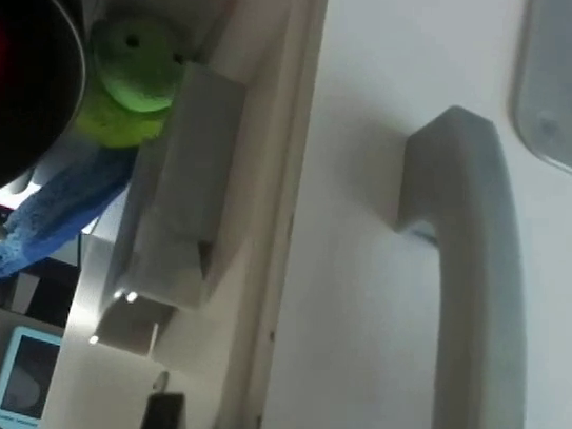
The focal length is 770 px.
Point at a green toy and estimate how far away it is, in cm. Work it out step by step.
Location: (135, 43)
Edges: (120, 146), (144, 17)
Size in the image = sqrt((144 - 120)^2 + (146 - 17)^2) = 131 px
Physical size: about 5.1 cm
Depth = focal length * physical size / size in the image = 770 * 5.1 / 131 = 30.0 cm
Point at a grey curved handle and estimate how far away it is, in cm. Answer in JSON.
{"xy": [458, 212], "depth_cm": 16.5}
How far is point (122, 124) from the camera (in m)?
0.306
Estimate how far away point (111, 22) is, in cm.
29.0
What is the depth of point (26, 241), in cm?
35.2
